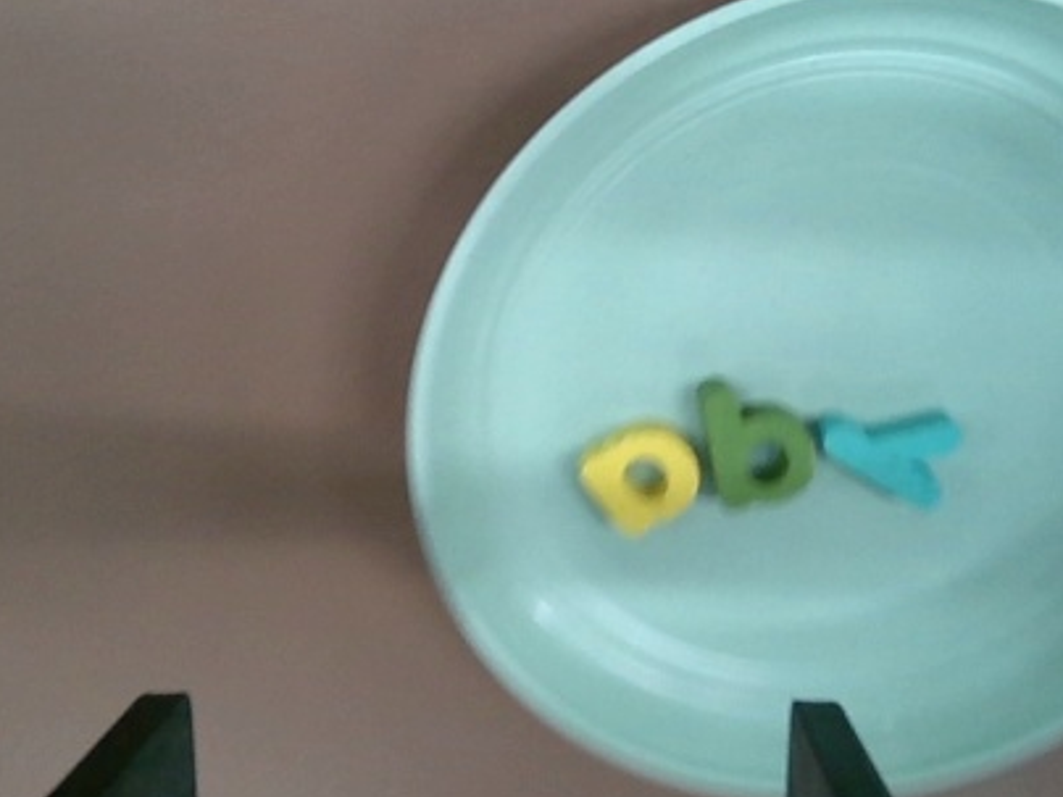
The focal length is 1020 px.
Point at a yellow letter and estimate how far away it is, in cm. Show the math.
Position in the image: (640, 474)
Edge pixels: (598, 505), (688, 445)
Size in pixels = sqrt((688 - 598)^2 + (505 - 445)^2) = 108 px
True size ≈ 2.6 cm
Depth = focal length * true size / size in pixels = 1020 * 2.6 / 108 = 24.6 cm
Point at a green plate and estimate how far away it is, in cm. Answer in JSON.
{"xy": [885, 193], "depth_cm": 22.3}
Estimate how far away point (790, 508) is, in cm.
25.2
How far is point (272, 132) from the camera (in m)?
0.219
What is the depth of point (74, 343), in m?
0.235
